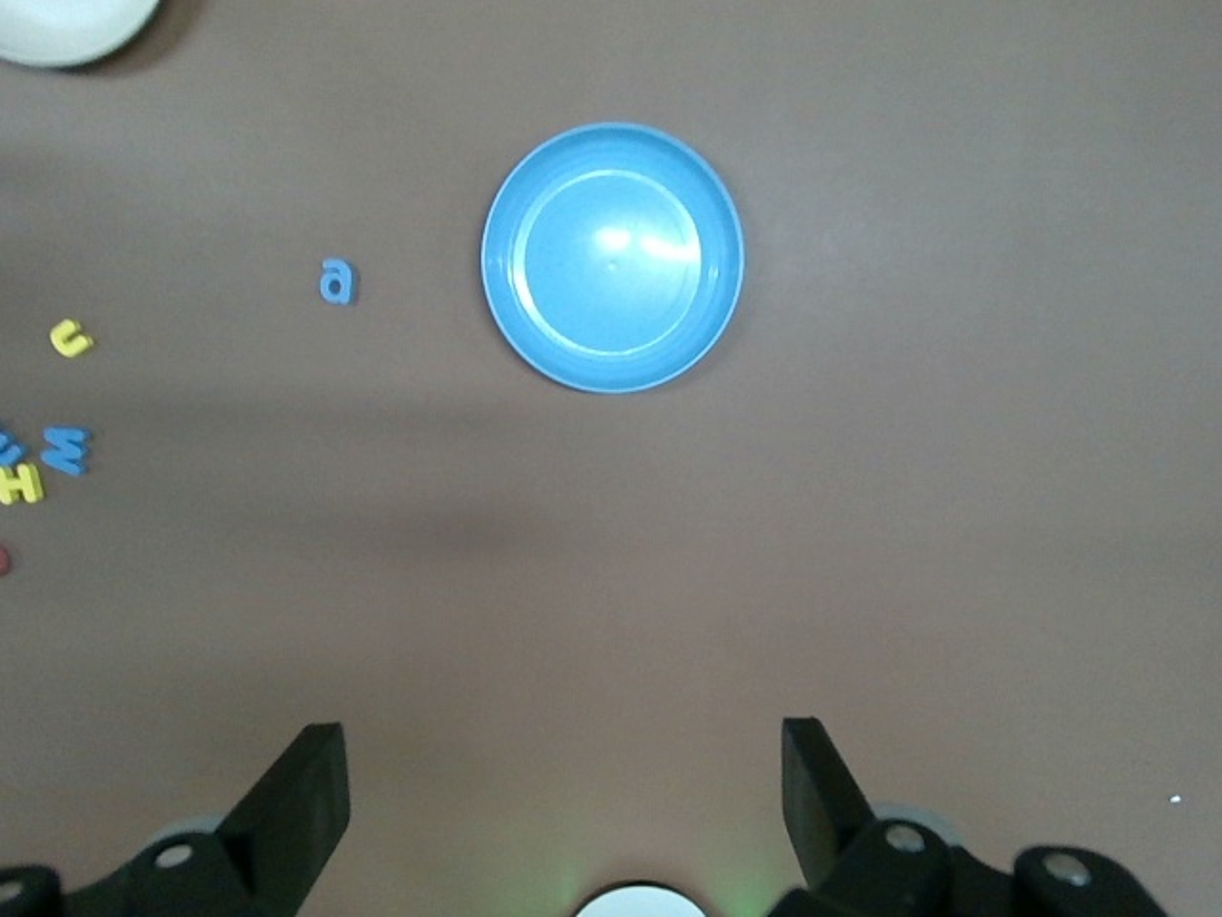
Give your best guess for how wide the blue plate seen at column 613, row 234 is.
19.6 centimeters
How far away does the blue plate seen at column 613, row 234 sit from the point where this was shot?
56.8 centimeters
